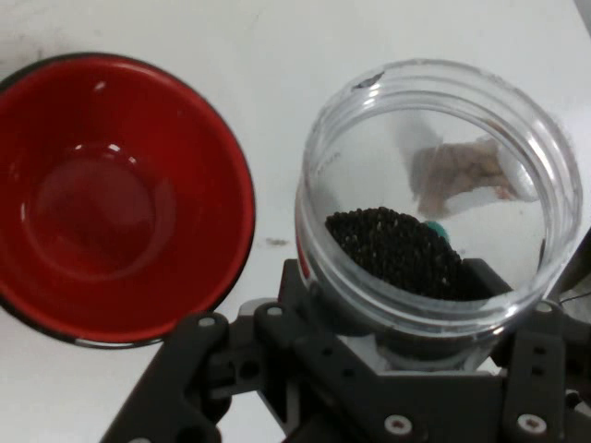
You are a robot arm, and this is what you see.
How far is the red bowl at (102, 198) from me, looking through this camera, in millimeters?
342 mm.
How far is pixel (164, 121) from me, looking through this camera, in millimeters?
335 mm.
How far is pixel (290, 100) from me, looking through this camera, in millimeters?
443 mm.
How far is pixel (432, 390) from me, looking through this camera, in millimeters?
112 mm.
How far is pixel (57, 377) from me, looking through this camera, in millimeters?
319 mm.
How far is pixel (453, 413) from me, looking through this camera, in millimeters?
105 mm.
